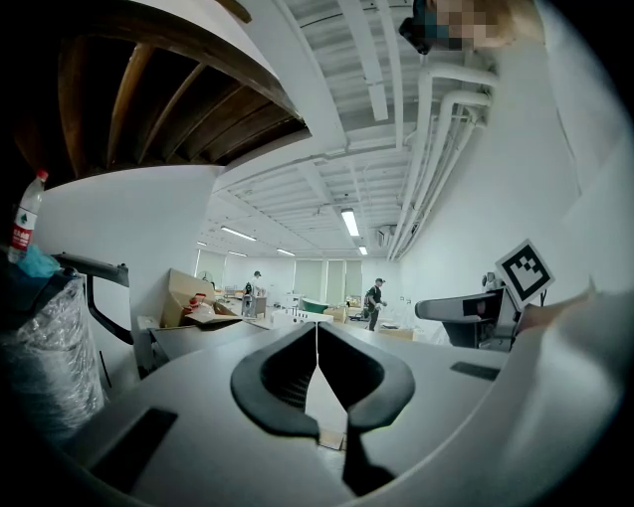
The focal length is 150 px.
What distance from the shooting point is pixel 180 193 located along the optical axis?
1146 millimetres

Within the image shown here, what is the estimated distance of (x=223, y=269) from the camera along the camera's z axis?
4.954 m

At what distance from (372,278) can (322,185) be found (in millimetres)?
3689

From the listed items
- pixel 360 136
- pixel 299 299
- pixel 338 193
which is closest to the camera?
pixel 360 136

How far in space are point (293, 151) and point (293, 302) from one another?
5455 millimetres

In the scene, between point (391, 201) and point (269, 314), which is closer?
point (391, 201)

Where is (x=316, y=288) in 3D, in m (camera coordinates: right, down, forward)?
(-0.036, 1.299, 5.437)

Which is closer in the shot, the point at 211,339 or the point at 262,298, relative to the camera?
the point at 211,339

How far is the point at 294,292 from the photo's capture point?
18.419 feet

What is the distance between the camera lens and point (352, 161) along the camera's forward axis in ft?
4.387

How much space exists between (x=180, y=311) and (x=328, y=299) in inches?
193.90

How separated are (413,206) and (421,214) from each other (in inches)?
12.73

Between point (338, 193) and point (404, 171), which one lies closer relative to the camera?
point (404, 171)

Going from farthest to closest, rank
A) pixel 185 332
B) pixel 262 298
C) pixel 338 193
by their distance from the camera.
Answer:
pixel 262 298 > pixel 338 193 > pixel 185 332

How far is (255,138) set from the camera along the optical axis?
1.236 m

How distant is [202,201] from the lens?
1.428 meters

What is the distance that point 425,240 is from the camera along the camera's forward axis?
2.450 meters

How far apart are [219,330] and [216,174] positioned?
1.802 metres

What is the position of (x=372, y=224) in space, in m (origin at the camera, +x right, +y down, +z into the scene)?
(1.301, -0.684, 3.361)

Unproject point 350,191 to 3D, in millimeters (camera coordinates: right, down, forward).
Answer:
(533, -976, 2227)

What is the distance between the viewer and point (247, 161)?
137.3 centimetres

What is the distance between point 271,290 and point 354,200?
4520 millimetres

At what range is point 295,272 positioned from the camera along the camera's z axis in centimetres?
564.2
